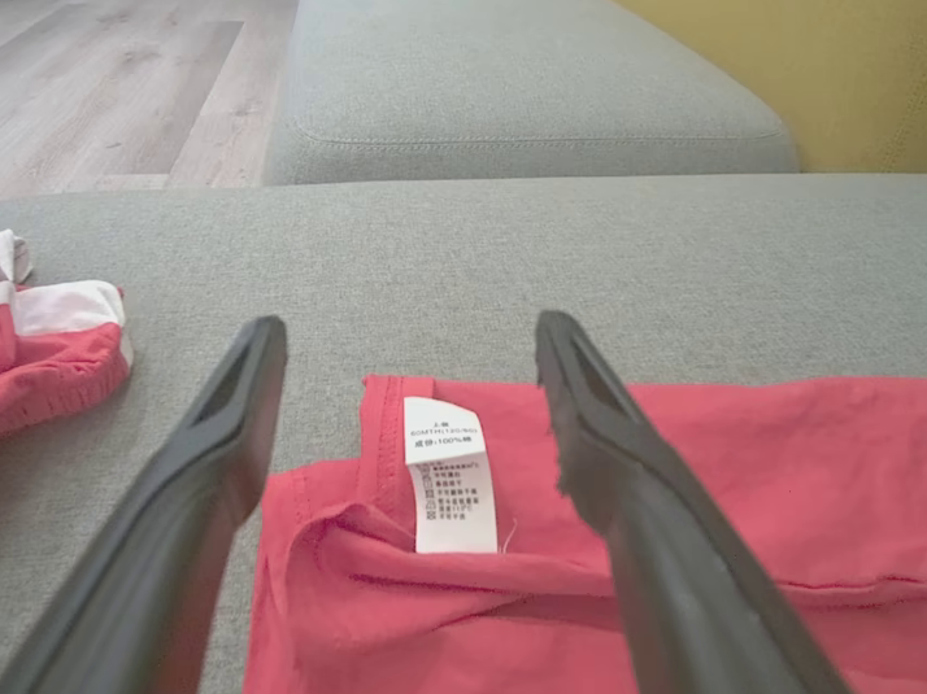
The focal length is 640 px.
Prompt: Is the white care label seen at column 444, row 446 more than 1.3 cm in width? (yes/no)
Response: yes

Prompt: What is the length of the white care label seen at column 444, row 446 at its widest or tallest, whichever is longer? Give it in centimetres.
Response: 4.8 cm

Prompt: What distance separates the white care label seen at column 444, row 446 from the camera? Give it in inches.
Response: 7.9 in

